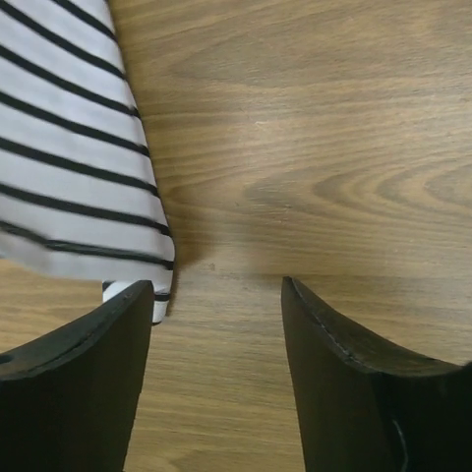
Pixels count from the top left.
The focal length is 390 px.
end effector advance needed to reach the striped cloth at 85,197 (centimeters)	7.4
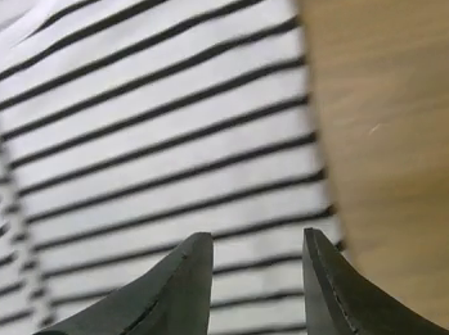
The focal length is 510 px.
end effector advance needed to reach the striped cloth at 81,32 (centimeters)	16.5
